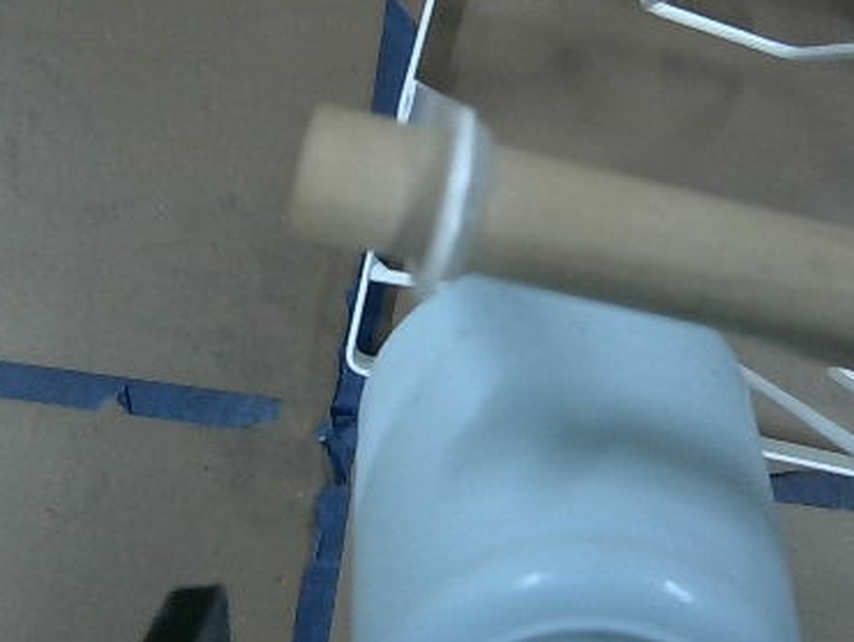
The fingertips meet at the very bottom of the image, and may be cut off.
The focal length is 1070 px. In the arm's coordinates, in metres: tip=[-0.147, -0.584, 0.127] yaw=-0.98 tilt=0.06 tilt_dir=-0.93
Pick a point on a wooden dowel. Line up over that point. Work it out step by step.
Wooden dowel: at (769, 243)
Where the gripper would land: (552, 614)
Error right in the picture ≈ 0.015 m
Error up in the picture ≈ 0.061 m
Picture right, in the arm's axes = (cos(yaw), sin(yaw)) = (cos(-0.98), sin(-0.98)) = (0.557, -0.830)
Picture up, in the arm's axes = (-sin(yaw), cos(yaw)) = (0.830, 0.557)
Move = error right × picture right + error up × picture up = 0.015 × (0.557, -0.830) + 0.061 × (0.830, 0.557) = (0.059, 0.022) m
Target = tip + move = (-0.147, -0.584) + (0.059, 0.022) = (-0.088, -0.562) m
Length of the move = √(0.059² + 0.022²) = 0.063 m
Already lined up (within 0.02 m)? 0.063 ≥ 0.02, so no
